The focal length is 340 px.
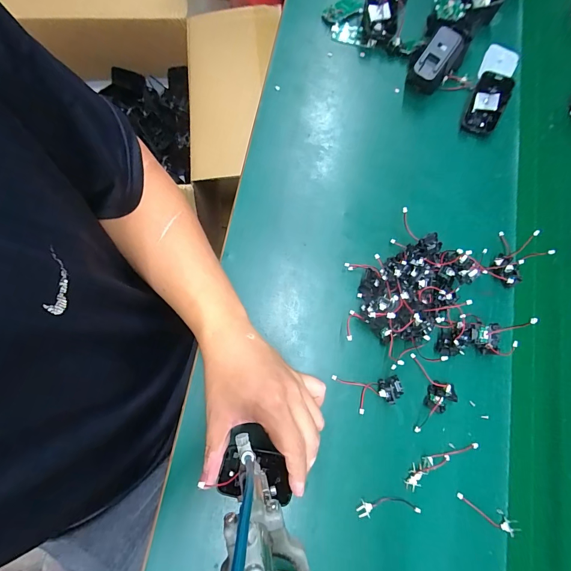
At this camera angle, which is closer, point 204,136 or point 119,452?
point 119,452

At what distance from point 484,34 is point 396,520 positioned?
25.10 inches

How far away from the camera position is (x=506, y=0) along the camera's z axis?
1.510 feet

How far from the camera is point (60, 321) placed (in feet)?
0.764

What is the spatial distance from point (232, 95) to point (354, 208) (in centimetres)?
45.1

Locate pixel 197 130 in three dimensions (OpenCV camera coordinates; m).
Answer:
(-0.189, -0.332, 0.721)

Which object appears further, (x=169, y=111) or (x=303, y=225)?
(x=169, y=111)

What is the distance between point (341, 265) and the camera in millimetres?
401

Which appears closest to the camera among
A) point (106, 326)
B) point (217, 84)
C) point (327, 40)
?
point (106, 326)

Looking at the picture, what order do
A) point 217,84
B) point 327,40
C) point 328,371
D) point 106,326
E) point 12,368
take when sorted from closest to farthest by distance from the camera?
point 12,368
point 106,326
point 328,371
point 327,40
point 217,84

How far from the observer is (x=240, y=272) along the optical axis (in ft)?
1.305

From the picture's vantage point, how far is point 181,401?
1.482ft

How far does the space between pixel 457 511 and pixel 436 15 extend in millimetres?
619

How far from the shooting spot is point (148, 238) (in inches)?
13.24

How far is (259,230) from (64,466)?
11.52 inches

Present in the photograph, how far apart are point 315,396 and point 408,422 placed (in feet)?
0.349

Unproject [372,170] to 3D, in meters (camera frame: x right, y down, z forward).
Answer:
(0.111, -0.146, 0.427)

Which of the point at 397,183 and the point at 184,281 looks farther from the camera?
the point at 397,183

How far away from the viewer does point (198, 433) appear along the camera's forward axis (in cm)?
35.1

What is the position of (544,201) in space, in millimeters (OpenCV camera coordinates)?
(401, -131, 521)

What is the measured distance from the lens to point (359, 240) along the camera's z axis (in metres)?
0.409

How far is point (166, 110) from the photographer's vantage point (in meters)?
0.710

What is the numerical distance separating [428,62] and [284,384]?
0.432 m
